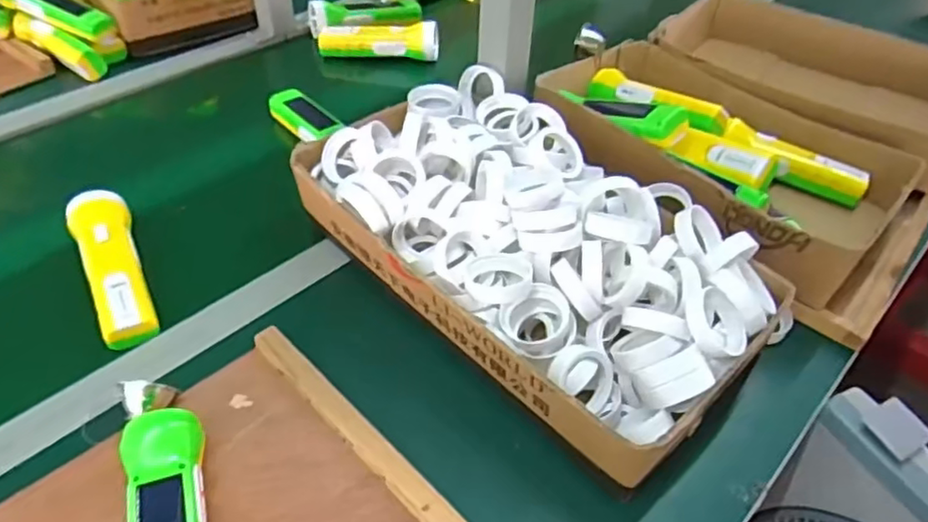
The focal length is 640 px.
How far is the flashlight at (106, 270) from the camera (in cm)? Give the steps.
Endpoints: (89, 190), (138, 345)
Real size ~ 14.6 cm
Size in the image = sqrt((138 - 89)**2 + (345 - 190)**2) = 163 px
Depth = focal length * real size / size in the image = 640 * 14.6 / 163 = 57.3 cm
